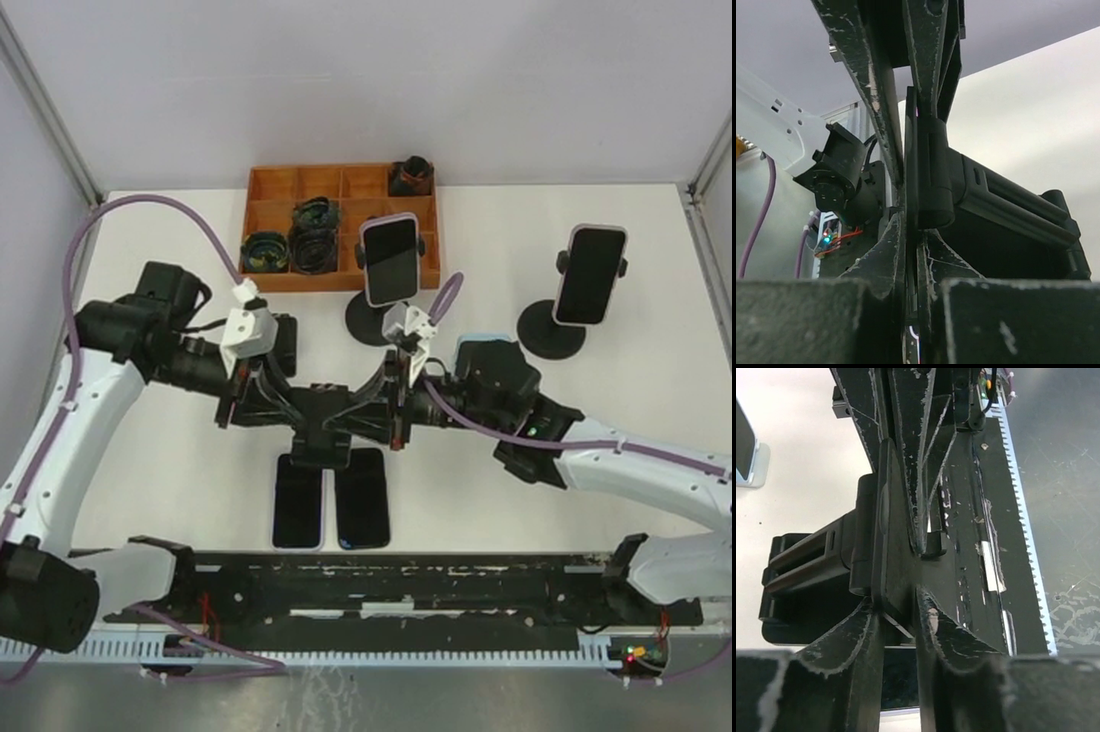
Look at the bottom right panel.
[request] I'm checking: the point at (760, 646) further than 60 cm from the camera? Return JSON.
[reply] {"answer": false}
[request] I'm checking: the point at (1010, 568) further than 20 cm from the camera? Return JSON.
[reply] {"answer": true}
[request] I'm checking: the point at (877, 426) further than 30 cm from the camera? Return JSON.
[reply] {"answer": false}
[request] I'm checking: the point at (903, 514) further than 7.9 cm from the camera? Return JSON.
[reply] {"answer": true}
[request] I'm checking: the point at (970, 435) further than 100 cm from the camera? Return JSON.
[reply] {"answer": false}
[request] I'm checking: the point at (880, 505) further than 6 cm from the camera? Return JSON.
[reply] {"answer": true}
